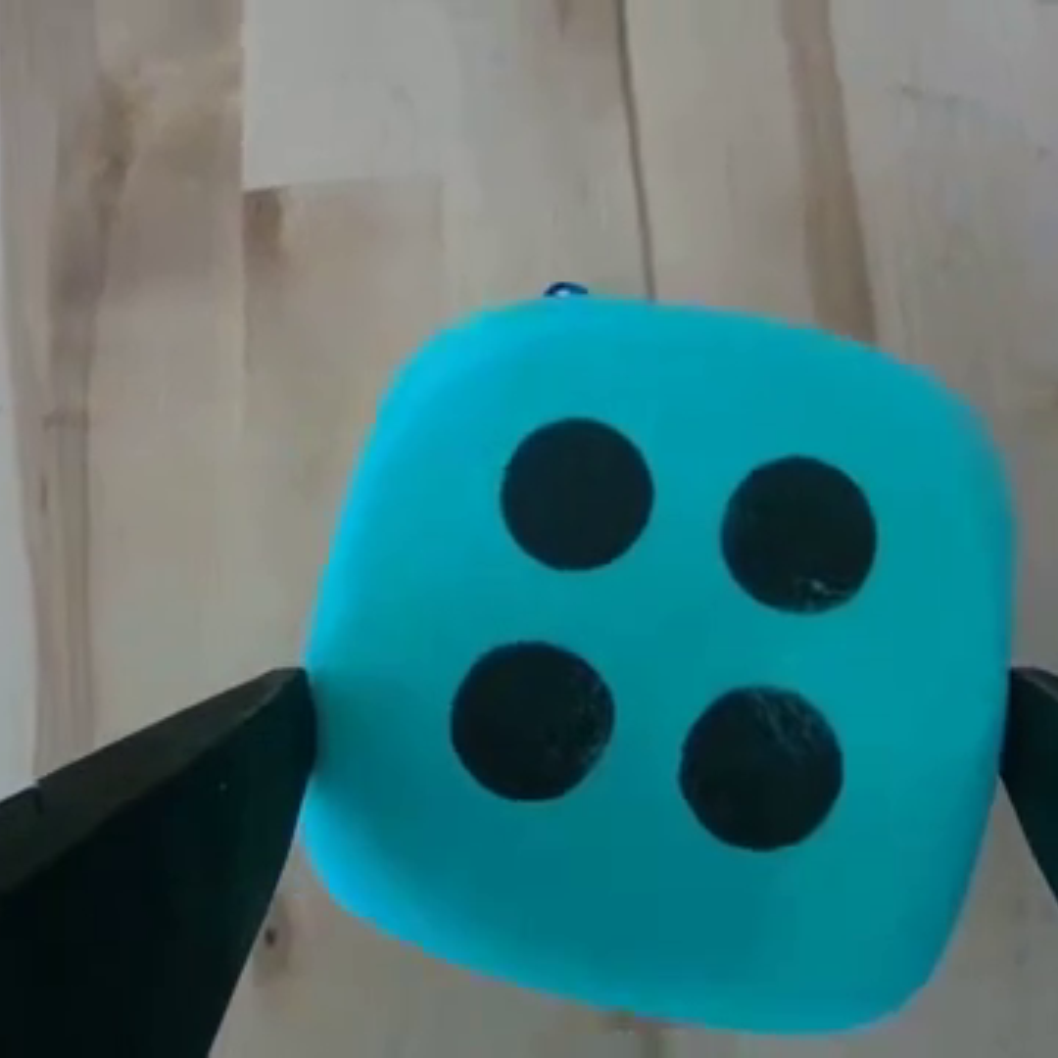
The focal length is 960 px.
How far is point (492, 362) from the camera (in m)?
0.109
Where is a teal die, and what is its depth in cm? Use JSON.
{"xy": [659, 659], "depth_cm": 10.1}
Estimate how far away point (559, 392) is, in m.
0.107
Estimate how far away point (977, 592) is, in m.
0.101
